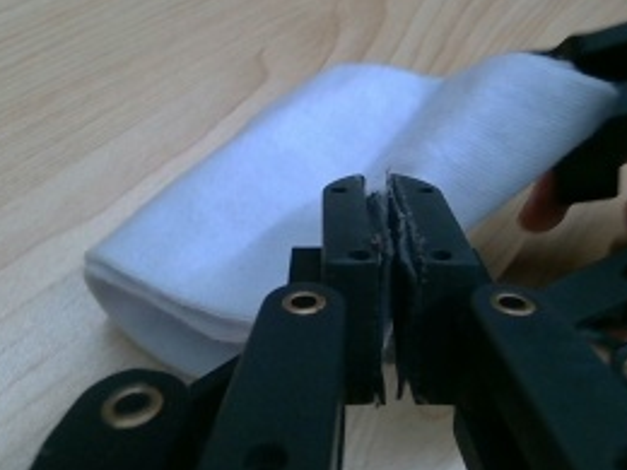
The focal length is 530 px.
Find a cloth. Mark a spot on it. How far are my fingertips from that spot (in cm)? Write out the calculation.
Where the fingertips would meet: at (370, 225), depth ≈ 11.4 cm
Cloth: at (473, 131), depth ≈ 12.7 cm
Forward = object depth − fingertip depth = 12.7 − 11.4 = 1.3 cm
Right of the fingertips ≈ 2.6 cm
Down from the fingertips ≈ -2.2 cm
Distance = √(forward² + right² + down²) = √(1.3² + 2.6² + (-2.2)²) = 3.6 cm
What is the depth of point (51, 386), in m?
0.127
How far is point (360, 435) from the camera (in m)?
0.139
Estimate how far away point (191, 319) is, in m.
0.107
